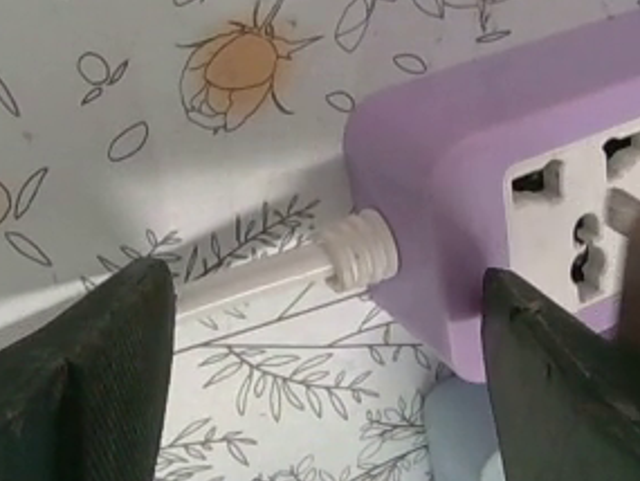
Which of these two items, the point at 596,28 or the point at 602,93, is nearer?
the point at 602,93

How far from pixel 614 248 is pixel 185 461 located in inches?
3.66

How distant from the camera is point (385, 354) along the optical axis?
190 mm

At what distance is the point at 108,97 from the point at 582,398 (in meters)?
0.092

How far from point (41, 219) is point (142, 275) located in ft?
0.077

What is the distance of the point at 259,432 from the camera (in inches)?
7.23

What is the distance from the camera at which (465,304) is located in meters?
0.153

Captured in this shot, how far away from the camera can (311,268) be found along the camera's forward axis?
0.535 ft

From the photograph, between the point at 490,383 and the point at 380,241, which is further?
the point at 380,241

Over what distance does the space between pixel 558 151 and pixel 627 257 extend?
45 mm

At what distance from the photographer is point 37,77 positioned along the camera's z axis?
0.456ft

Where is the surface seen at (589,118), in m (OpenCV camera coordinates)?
(0.046, -0.021, 0.149)

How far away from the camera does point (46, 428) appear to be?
87 mm

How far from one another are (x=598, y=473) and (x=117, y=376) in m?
0.060

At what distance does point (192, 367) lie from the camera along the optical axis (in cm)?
17.2

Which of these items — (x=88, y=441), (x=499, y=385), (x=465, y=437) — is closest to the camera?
(x=88, y=441)

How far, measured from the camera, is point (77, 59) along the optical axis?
0.140 m

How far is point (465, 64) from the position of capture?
170mm

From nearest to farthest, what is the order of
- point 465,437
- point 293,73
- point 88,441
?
1. point 88,441
2. point 293,73
3. point 465,437

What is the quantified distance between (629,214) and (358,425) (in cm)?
7.5

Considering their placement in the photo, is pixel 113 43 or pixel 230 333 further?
pixel 230 333

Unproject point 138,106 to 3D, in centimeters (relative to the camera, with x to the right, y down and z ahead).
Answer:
(-3.1, -2.3, 14.7)

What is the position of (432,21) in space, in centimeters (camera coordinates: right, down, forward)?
(2.1, -4.2, 16.4)
